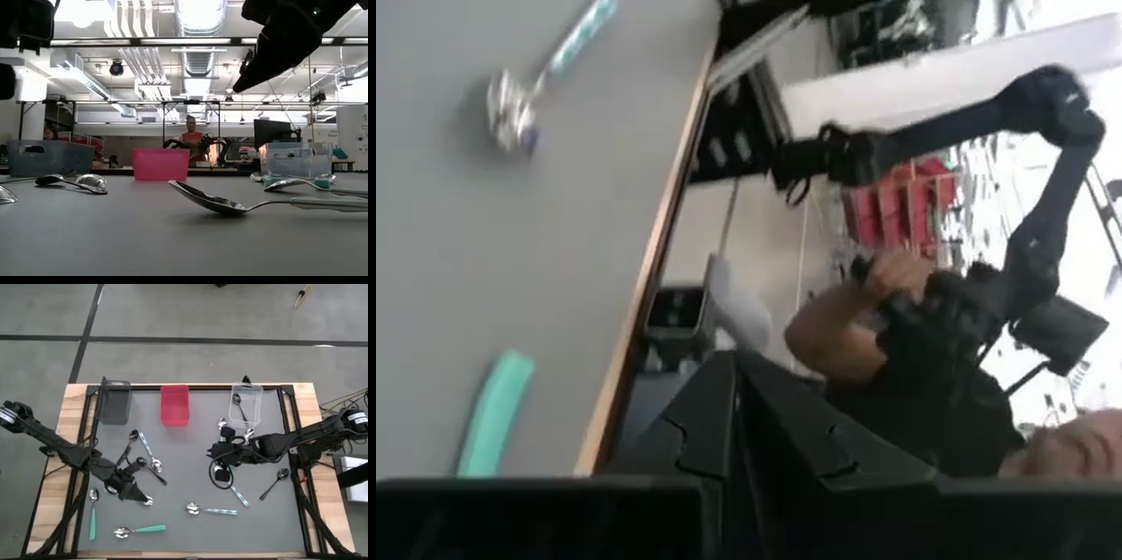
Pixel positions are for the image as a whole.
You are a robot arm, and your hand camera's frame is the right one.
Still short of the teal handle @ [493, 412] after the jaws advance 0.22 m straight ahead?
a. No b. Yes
a. No

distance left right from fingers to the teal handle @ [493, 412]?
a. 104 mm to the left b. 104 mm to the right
a. 104 mm to the left

